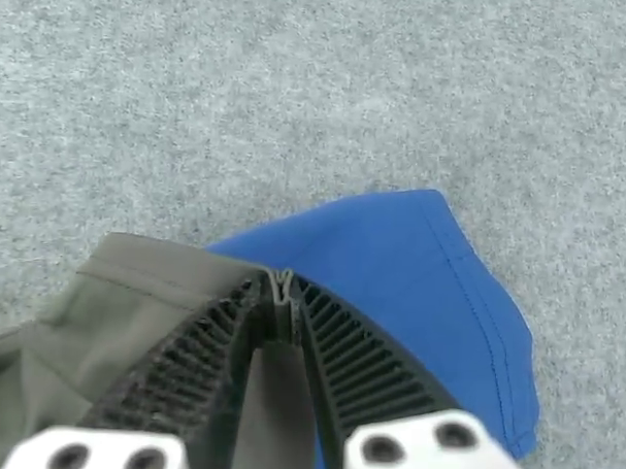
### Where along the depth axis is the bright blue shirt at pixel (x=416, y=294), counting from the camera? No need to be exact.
22 centimeters

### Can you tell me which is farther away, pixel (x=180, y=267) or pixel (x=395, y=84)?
pixel (x=395, y=84)

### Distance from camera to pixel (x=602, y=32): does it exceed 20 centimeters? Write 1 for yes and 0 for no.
1

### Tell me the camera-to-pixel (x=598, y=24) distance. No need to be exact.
35 centimeters

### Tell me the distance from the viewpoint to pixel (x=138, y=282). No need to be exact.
17 centimeters

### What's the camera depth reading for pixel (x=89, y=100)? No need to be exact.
25 centimeters

